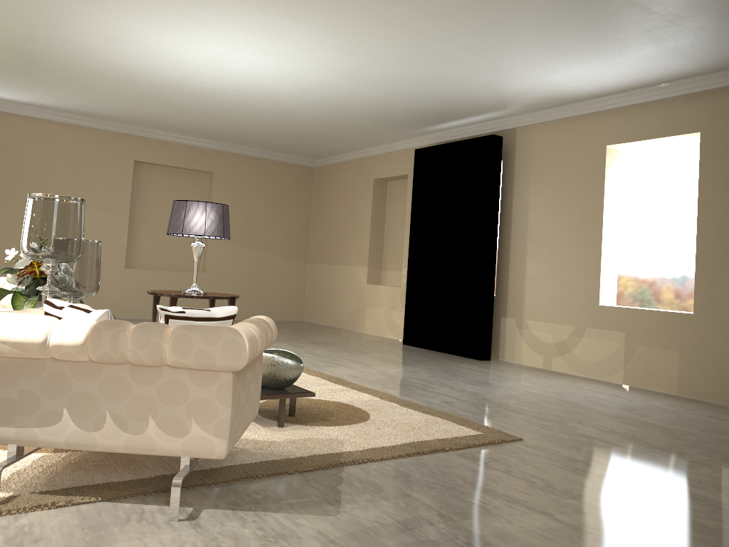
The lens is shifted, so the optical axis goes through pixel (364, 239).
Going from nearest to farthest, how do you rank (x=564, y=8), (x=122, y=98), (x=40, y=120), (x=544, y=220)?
1. (x=564, y=8)
2. (x=544, y=220)
3. (x=122, y=98)
4. (x=40, y=120)

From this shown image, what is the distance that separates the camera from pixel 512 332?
234 inches

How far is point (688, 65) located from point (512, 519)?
3.74 meters

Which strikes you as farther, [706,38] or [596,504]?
[706,38]

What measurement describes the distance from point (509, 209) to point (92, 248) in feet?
13.5

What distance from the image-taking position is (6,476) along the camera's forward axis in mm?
2041

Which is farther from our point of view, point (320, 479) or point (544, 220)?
point (544, 220)

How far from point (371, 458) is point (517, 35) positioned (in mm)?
2922

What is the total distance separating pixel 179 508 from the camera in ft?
6.23

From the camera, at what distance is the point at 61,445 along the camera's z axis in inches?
74.4

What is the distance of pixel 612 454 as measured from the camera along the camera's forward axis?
2850mm

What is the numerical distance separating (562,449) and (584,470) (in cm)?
32

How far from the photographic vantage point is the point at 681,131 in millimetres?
4770

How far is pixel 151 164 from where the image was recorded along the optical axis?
26.4 ft

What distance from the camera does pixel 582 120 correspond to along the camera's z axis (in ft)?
18.1

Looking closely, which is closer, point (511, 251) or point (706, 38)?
point (706, 38)

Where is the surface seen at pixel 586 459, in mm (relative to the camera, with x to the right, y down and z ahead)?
(966, 955, 2738)

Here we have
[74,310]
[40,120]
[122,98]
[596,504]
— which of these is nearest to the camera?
[74,310]

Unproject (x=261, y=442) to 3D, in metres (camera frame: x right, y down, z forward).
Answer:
(-0.43, 0.84, 2.61)

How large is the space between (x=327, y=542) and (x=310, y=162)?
7.73 m

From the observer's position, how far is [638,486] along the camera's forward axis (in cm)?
241

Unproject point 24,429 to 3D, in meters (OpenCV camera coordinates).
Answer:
(-1.02, 0.57, 1.89)

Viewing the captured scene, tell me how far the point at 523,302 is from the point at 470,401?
7.19 feet
